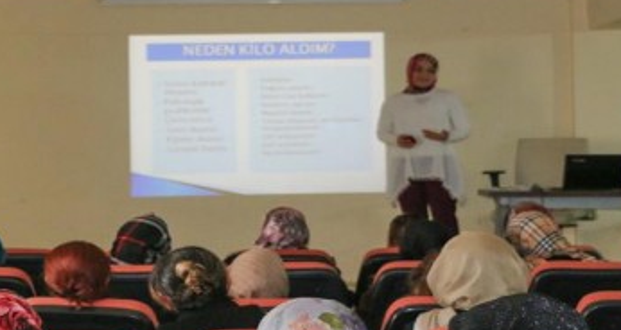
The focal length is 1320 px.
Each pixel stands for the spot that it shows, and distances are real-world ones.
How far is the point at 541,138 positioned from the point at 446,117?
203 centimetres

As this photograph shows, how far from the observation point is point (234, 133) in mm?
9515

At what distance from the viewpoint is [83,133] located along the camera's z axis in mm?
9737

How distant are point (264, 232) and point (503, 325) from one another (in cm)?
358

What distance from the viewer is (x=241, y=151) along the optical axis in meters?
9.57

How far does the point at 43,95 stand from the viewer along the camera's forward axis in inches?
381

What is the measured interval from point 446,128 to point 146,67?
270 cm

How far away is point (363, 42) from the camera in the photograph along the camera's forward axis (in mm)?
9600

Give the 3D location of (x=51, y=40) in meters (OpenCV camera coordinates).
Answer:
(-1.91, -0.92, 9.67)

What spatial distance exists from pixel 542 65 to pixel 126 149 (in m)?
3.17

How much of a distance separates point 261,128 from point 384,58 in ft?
3.45

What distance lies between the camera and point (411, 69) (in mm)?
7984

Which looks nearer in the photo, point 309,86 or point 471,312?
point 471,312

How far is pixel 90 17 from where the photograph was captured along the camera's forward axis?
9661 millimetres

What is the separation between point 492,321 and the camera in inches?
96.0

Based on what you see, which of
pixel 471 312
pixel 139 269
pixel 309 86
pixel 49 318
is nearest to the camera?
pixel 471 312

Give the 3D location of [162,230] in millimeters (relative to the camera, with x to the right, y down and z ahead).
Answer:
(-613, 271, 5463)

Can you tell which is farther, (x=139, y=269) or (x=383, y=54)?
(x=383, y=54)

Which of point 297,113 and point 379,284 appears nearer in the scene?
point 379,284

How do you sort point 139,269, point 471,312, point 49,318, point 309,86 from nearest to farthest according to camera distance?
point 471,312 → point 49,318 → point 139,269 → point 309,86

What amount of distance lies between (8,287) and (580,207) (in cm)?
503

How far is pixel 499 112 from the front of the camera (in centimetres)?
986

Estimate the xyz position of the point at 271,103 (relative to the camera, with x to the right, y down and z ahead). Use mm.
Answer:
(-278, -446, 9452)
